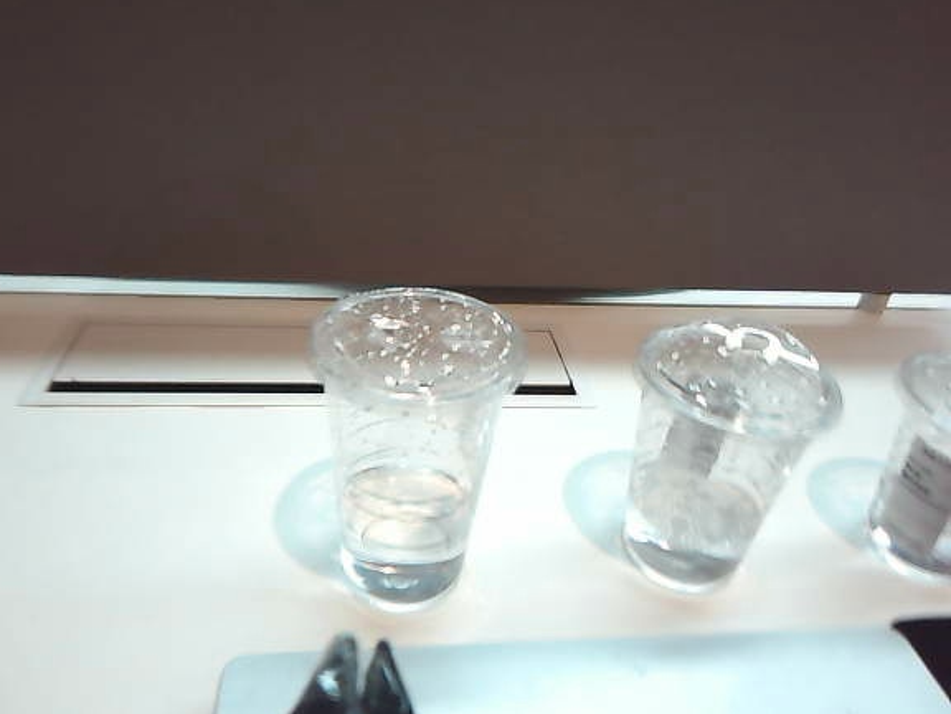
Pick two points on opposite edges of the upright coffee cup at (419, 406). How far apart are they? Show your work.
Physical span ≈ 16.4 cm
Edge pixels: (419, 290), (419, 605)
Span in the image = 605 - 290 = 315 px
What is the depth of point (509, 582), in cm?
40.9
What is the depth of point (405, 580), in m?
0.379
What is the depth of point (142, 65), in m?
0.526
